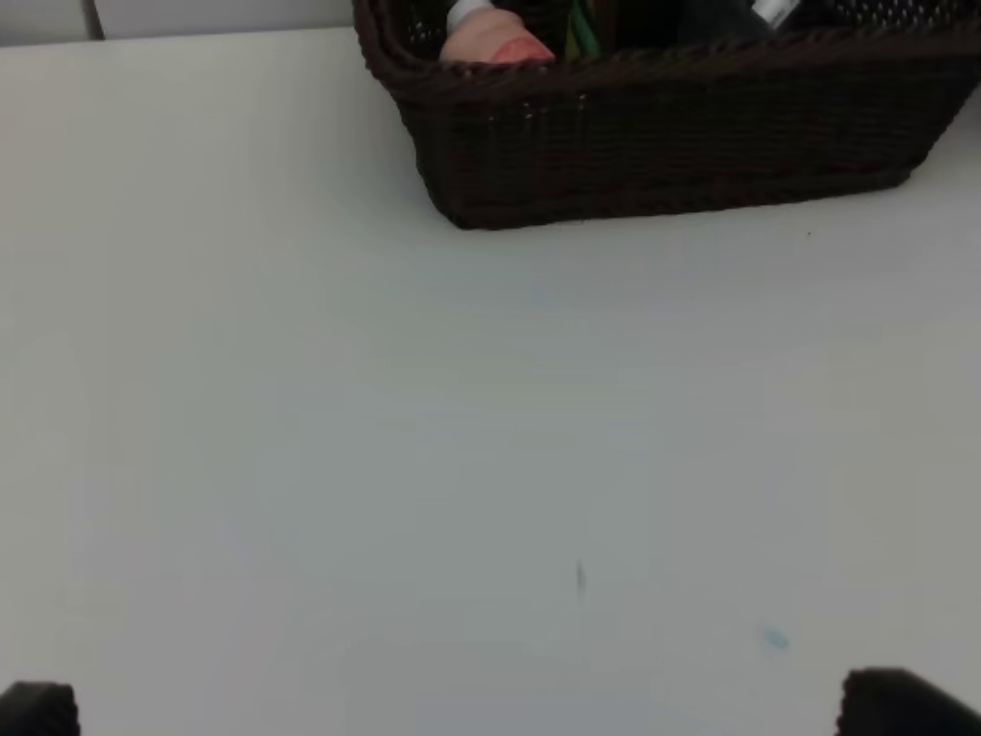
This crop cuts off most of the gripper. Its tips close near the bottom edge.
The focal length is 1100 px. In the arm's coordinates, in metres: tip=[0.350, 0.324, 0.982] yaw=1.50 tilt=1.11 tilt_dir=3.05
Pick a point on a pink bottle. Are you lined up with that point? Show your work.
Pink bottle: pixel (495, 39)
Going straight down, the gripper lands: below the picture
Error right in the picture ~ 0.036 m
Error up in the picture ~ 0.394 m
Picture right, in the arm's axes = (cos(yaw), sin(yaw)) = (cos(1.50), sin(1.50)) = (0.071, 0.997)
Picture up, in the arm's axes = (-sin(yaw), cos(yaw)) = (-0.997, 0.071)
Move = error right * picture right + error up * picture up = 0.036 * (0.071, 0.997) + 0.394 * (-0.997, 0.071) = (-0.390, 0.064) m
Goal = tip + move = (0.350, 0.324) + (-0.390, 0.064) = (-0.040, 0.388) m
Length of the move = sqrt((-0.390)**2 + 0.064**2) = 0.395 m
Lined up (within 0.02 m)? 0.395 >= 0.02, so no
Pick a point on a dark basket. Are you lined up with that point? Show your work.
Dark basket: pixel (669, 126)
Going straight down, the gripper lands: below the picture
Error right in the picture ~ 0.107 m
Error up in the picture ~ 0.340 m
Picture right, in the arm's axes = (cos(yaw), sin(yaw)) = (cos(1.50), sin(1.50)) = (0.071, 0.997)
Picture up, in the arm's axes = (-sin(yaw), cos(yaw)) = (-0.997, 0.071)
Move = error right * picture right + error up * picture up = 0.107 * (0.071, 0.997) + 0.340 * (-0.997, 0.071) = (-0.331, 0.131) m
Goal = tip + move = (0.350, 0.324) + (-0.331, 0.131) = (0.019, 0.455) m
Length of the move = sqrt((-0.331)**2 + 0.131**2) = 0.356 m
Lined up (within 0.02 m)? 0.356 >= 0.02, so no
